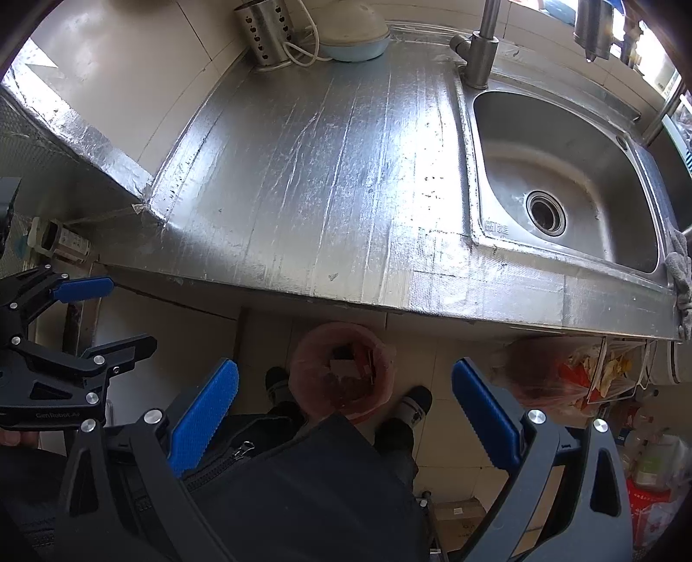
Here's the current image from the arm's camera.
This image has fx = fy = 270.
Question: Say how much deeper the red-lined trash bin near (344,374) sits than point (341,301).
Answer: Around 64.0 cm.

Question: depth check: point (469,284) vs point (357,387), which is farther
Answer: Point (357,387).

Question: Is the foil-covered counter near (328,182) more distant from the camera than 10 cm?
Answer: Yep.

Question: I want to know how far point (430,429) is from point (341,171).
Answer: Around 92.0 cm.

